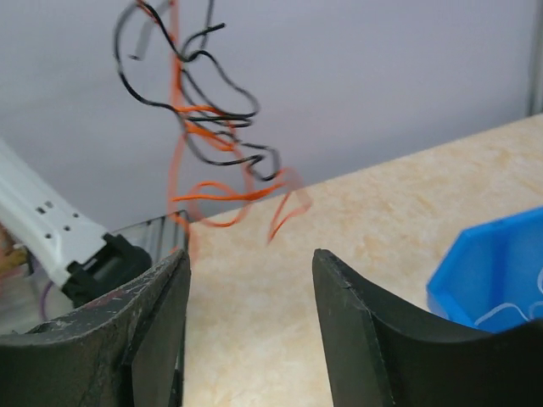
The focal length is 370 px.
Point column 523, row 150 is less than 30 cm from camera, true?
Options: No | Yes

No

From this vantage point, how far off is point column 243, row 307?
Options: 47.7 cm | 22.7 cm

47.7 cm

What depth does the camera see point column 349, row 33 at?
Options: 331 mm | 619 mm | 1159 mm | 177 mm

619 mm

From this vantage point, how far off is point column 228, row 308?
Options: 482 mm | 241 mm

482 mm

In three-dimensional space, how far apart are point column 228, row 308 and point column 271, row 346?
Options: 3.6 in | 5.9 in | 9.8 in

3.6 in

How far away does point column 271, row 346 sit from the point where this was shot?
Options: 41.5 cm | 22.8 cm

41.5 cm

